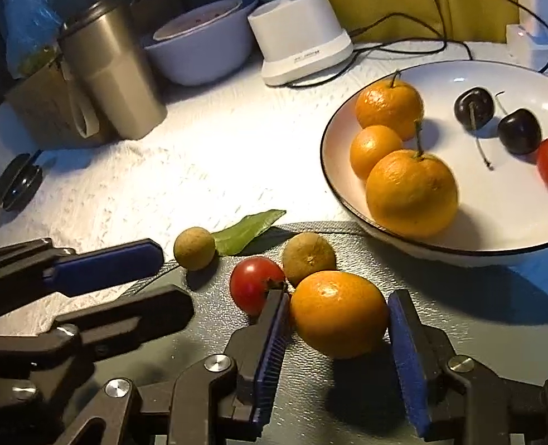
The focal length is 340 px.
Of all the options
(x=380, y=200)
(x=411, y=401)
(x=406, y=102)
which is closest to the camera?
(x=411, y=401)

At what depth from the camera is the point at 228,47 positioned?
0.356 meters

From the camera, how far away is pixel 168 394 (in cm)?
7.8

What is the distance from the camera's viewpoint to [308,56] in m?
0.328

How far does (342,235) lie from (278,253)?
3.6 cm

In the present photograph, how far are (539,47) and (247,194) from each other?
10.85 inches

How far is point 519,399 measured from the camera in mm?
59

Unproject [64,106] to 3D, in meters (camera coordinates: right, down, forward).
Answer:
(-0.268, -0.137, 0.353)

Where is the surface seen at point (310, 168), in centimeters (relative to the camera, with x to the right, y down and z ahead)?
(2.4, -3.7, 23.0)

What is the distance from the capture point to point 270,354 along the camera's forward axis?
8.9 cm

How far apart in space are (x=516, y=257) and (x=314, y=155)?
15.9cm

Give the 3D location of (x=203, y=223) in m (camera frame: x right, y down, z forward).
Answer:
(-0.048, 0.001, 0.231)

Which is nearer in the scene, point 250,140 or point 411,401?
point 411,401

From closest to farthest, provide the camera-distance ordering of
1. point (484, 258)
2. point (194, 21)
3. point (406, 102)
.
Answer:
point (484, 258) → point (406, 102) → point (194, 21)

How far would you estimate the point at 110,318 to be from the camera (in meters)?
0.107

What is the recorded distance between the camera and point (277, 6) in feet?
1.049

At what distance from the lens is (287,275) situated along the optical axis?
15.2cm

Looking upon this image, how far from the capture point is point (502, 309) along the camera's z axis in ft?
0.389

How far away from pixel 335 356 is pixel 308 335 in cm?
1.4

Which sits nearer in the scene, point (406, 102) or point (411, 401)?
point (411, 401)

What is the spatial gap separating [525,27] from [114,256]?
37.5 cm

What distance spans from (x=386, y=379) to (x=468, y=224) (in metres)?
0.085

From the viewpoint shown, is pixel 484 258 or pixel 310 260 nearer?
pixel 484 258
